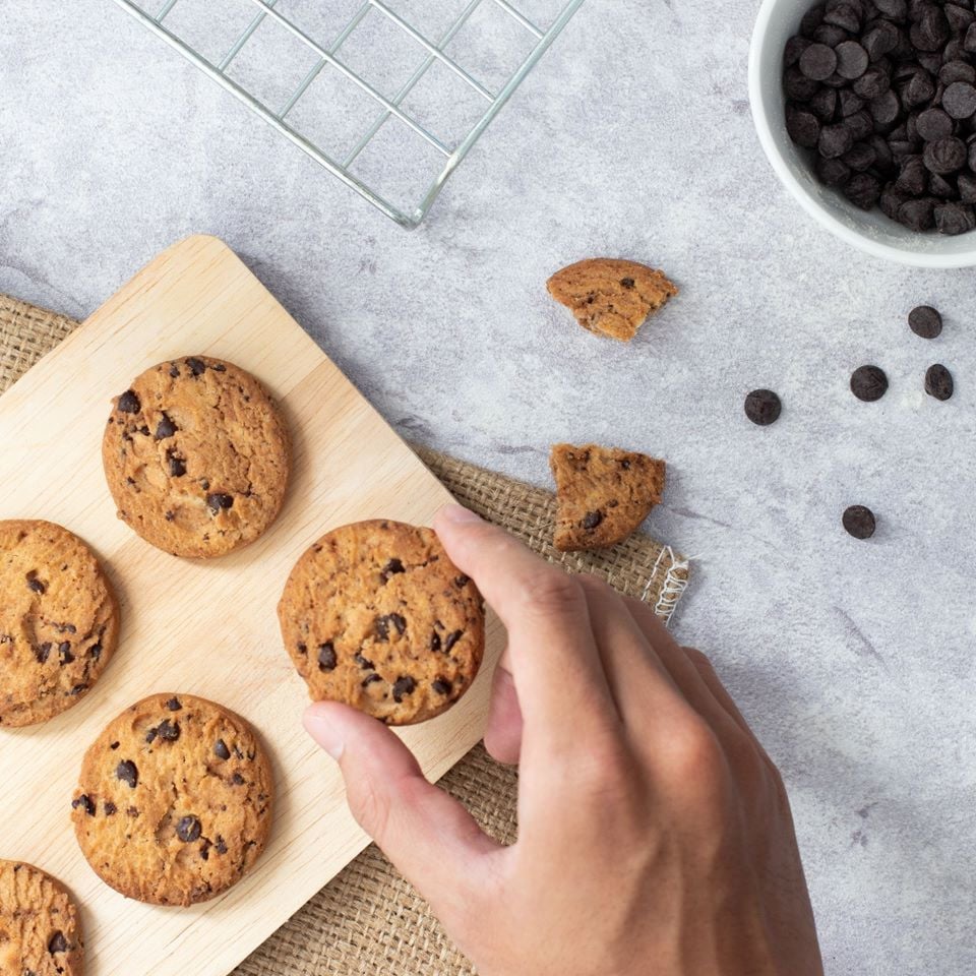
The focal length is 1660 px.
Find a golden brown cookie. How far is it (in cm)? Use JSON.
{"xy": [173, 800], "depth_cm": 47.1}
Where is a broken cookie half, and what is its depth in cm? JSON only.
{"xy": [611, 295], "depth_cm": 49.7}
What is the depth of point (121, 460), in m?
0.472
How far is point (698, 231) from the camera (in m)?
0.507
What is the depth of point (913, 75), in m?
0.463
